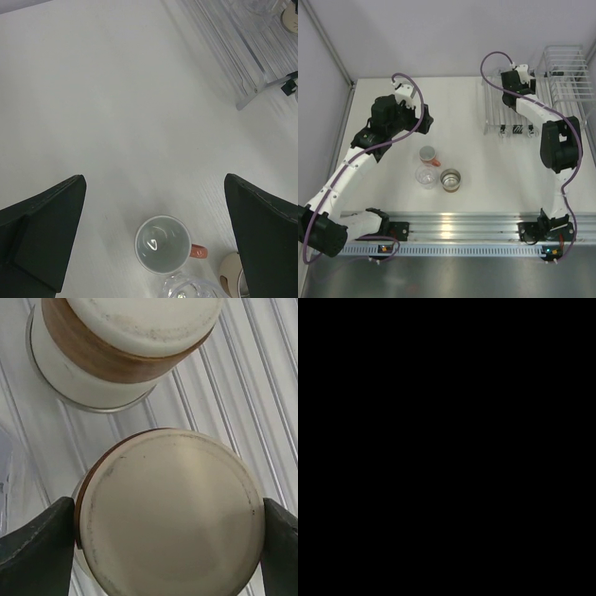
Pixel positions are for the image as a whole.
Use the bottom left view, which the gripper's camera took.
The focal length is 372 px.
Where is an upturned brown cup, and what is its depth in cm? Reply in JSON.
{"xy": [161, 547], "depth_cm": 11.9}
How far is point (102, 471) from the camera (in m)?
0.121
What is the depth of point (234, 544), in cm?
12.5
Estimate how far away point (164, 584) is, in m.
0.118
